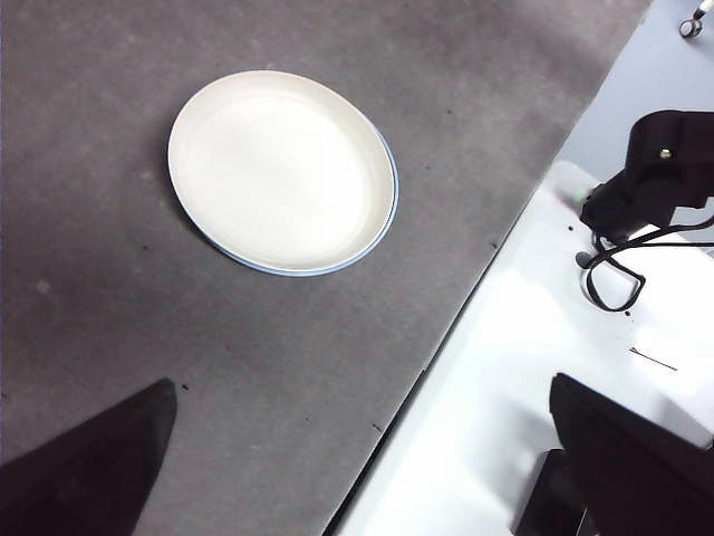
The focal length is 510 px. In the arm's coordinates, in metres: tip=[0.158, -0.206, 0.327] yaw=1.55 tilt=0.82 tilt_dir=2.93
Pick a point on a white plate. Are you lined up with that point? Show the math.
White plate: at (279, 169)
Going straight down, the gripper lands at: (291, 472)
Offset right in the picture ≈ -0.030 m
Offset up in the picture ≈ 0.266 m
Picture right, in the arm's axes = (cos(yaw), sin(yaw)) = (cos(1.55), sin(1.55)) = (0.021, 1.000)
Picture up, in the arm's axes = (-sin(yaw), cos(yaw)) = (-1.000, 0.021)
Move = offset right × picture right + offset up × picture up = -0.030 × (0.021, 1.000) + 0.266 × (-1.000, 0.021) = (-0.267, -0.024) m
Goal = tip + move = (0.158, -0.206) + (-0.267, -0.024) = (-0.109, -0.230) m
Length of the move = √((-0.267)² + (-0.024)²) = 0.268 m
Lined up (within 0.02 m)? 0.268 ≥ 0.02, so no
